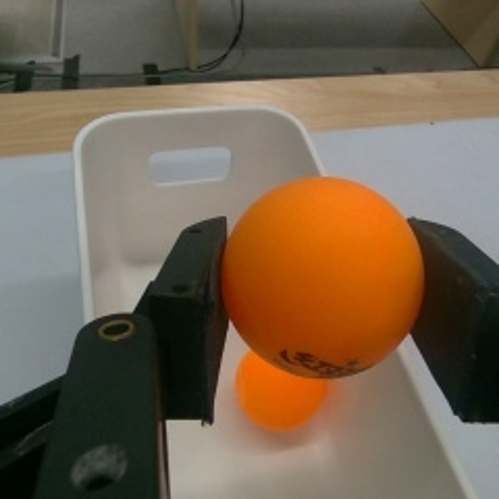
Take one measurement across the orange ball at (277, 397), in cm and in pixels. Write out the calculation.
Real size ≈ 3.8 cm
Edges: (237, 382), (315, 411)
Size in the image = √((315 - 237)² + (411 - 382)²) = 83 px
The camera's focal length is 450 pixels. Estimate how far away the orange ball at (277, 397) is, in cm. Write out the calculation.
Depth = focal length · real size / size in the image = 450 · 3.8 / 83 = 20.6 cm
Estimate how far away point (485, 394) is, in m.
0.07
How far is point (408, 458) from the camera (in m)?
0.15
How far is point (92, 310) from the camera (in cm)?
14.0
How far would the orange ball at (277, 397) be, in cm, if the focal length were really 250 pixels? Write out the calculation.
Depth = focal length · real size / size in the image = 250 · 3.8 / 83 = 11.4 cm
